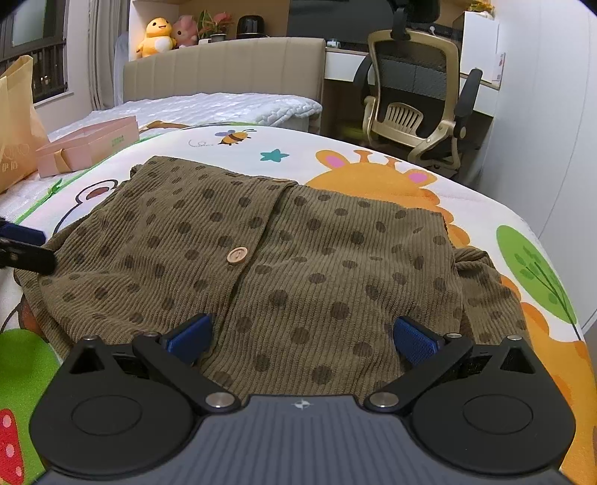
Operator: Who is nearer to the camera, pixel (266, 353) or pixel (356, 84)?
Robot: pixel (266, 353)
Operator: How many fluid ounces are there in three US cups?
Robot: Three US cups hold 24 US fluid ounces.
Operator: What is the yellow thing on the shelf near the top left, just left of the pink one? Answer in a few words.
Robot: A plush toy
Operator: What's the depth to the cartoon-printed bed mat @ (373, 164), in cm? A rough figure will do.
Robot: 38 centimetres
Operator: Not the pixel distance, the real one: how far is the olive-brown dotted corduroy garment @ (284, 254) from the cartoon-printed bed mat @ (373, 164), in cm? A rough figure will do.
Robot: 27 centimetres
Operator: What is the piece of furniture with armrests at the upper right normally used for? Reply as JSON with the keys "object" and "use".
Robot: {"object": "office chair", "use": "sitting at a desk"}
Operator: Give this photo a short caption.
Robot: Robot gripper over a folded polka-dot garment
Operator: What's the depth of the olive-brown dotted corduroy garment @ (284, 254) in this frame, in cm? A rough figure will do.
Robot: 18 centimetres
